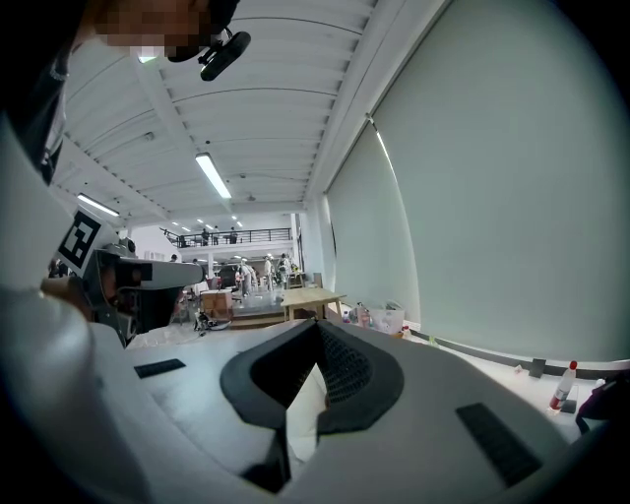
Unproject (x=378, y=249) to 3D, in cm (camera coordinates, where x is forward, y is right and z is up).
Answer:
(148.7, 66.1, -2.8)

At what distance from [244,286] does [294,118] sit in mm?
5412

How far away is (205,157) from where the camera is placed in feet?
4.685

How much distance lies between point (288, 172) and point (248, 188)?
3.264ft

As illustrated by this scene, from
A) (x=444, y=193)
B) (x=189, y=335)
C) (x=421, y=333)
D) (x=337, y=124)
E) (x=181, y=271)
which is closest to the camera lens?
(x=181, y=271)

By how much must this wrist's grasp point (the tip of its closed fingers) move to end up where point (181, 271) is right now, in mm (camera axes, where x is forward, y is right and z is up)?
(35, -152, 24)

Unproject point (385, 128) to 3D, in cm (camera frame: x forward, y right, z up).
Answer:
(106.9, 63.7, 107.6)

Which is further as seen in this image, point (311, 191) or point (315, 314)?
point (311, 191)

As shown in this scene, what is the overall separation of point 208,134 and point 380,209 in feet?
7.548

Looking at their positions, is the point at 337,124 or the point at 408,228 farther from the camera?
the point at 337,124

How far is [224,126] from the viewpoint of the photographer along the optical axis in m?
1.375

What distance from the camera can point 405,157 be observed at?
949mm

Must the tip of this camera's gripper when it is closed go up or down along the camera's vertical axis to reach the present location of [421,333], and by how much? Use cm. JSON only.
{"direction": "down", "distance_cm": 61.7}

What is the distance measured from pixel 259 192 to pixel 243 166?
96.0 centimetres

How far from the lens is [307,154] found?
218.1cm

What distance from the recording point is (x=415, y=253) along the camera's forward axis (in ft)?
3.233

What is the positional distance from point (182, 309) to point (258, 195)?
352.9cm

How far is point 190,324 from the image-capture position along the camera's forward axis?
267.1 cm

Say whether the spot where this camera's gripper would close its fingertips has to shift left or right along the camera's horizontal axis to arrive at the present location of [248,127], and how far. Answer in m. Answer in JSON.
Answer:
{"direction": "left", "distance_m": 0.832}

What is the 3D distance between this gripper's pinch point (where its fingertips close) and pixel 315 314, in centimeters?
234.7

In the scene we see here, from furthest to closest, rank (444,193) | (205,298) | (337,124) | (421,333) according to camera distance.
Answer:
(205,298), (337,124), (421,333), (444,193)

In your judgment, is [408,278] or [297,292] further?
[297,292]

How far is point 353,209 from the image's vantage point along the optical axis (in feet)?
6.221

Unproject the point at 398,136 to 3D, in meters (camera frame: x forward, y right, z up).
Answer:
(0.959, 0.677, 0.904)

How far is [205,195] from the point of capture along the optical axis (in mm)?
2842

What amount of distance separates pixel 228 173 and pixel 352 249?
248.9cm

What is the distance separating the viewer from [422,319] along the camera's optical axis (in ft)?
3.016
